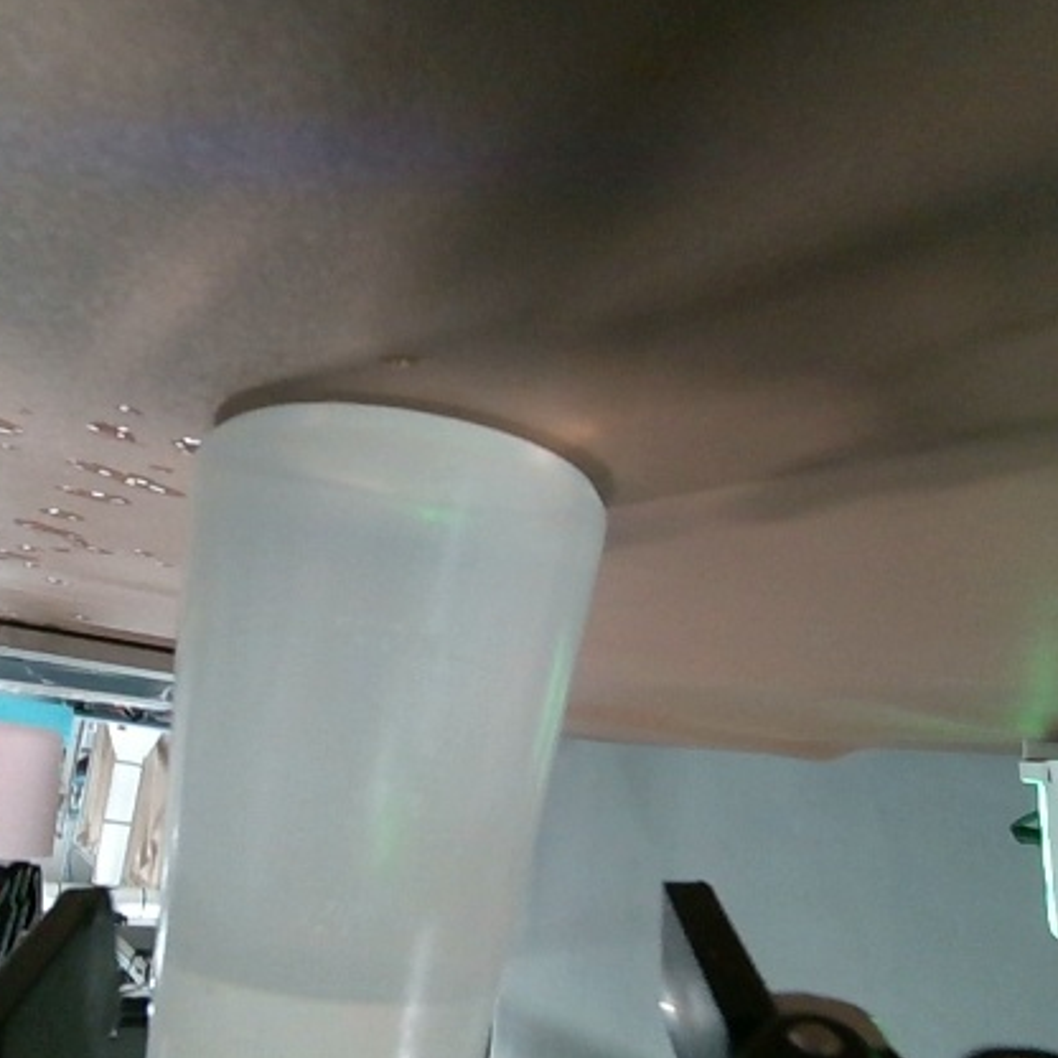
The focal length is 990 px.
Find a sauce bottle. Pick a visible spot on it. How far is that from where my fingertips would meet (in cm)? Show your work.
Where the fingertips would meet: at (391, 901), depth: about 16.4 cm
Sauce bottle: at (377, 771), depth: about 13.7 cm
Ahead = object depth - fingertip depth = 13.7 - 16.4 = -2.7 cm
Right of the fingertips: about 0.0 cm
Down from the fingertips: about -2.8 cm
Straight-line distance = sqrt(ahead^2 + right^2 + down^2) = sqrt((-2.7)^2 + 0.0^2 + (-2.8)^2) = 3.9 cm
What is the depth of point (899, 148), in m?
0.07
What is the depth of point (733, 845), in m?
1.68
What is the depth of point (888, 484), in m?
0.15
